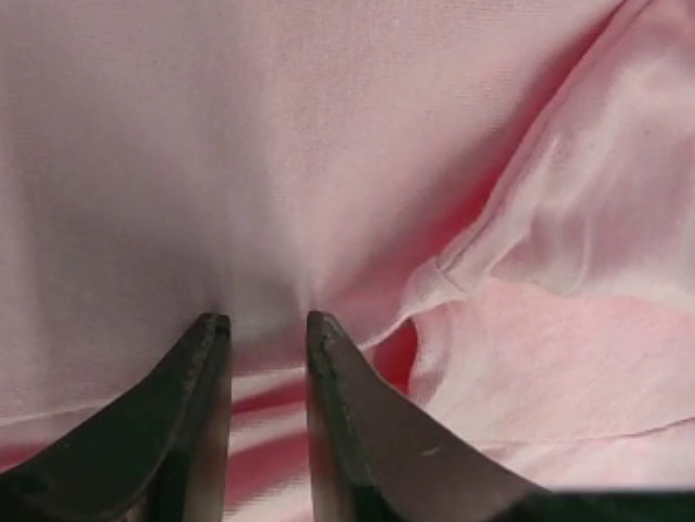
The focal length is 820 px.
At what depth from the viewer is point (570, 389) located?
20.5 cm

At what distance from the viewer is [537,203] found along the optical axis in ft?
0.52

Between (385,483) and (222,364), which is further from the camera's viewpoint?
(222,364)

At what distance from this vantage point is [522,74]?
0.490ft

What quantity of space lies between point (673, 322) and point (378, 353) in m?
0.09

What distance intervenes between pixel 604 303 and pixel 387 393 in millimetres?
107

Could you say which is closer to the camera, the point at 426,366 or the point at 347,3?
the point at 347,3

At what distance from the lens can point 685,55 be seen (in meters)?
0.16

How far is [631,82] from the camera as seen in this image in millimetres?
155

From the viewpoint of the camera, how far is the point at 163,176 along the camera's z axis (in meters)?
0.13

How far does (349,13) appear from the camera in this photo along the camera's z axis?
0.13 metres

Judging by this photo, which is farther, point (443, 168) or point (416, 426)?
point (443, 168)

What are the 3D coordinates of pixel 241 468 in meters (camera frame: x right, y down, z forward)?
(-0.021, 0.040, 0.159)

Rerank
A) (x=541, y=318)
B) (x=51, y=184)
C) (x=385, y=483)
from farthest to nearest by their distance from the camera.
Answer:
1. (x=541, y=318)
2. (x=51, y=184)
3. (x=385, y=483)

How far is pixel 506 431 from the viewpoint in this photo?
0.20m

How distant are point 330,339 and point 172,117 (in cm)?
4.2

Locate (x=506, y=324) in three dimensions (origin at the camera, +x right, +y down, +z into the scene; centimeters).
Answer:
(3.4, 1.4, 18.1)

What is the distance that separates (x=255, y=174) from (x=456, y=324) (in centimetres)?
5.6

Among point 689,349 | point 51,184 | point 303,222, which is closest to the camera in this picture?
point 51,184

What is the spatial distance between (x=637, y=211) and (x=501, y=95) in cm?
4.4

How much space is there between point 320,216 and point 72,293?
1.74 inches

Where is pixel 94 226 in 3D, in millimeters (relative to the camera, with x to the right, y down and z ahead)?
(-39, -5, 124)

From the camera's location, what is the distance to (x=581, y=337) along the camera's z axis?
7.81 inches
